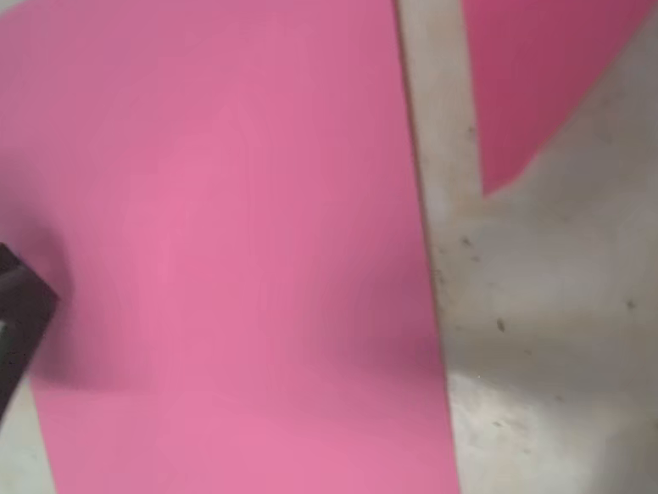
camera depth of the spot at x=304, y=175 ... 126 mm
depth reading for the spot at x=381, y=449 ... 130 mm
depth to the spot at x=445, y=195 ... 107 mm
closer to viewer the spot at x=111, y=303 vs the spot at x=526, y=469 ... The spot at x=526, y=469
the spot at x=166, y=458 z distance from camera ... 186 mm
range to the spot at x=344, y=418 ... 135 mm
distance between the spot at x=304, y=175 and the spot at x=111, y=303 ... 90 mm
